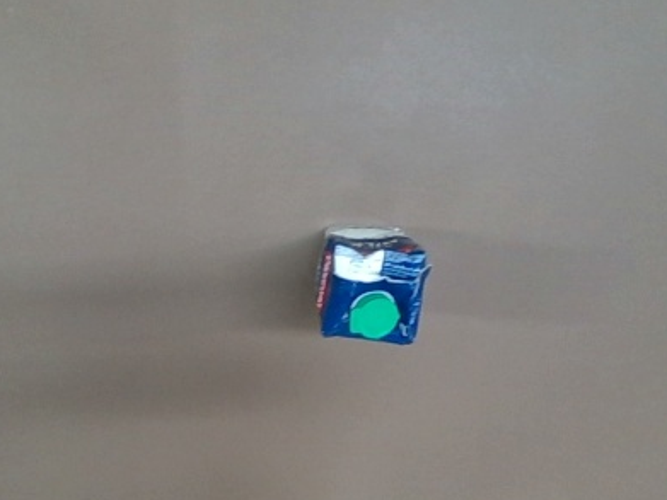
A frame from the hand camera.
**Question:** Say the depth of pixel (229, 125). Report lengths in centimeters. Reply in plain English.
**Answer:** About 63.3cm from the camera.

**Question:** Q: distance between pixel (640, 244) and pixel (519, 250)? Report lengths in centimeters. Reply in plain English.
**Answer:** Roughly 11.8cm in a straight line.

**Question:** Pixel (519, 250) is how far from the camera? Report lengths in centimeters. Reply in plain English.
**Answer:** It's roughly 65.1cm from the lens.

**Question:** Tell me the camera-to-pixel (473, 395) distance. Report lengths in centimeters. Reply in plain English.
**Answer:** I'd say 67.1cm.

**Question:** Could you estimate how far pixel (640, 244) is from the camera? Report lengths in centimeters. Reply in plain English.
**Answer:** Roughly 65.2cm.

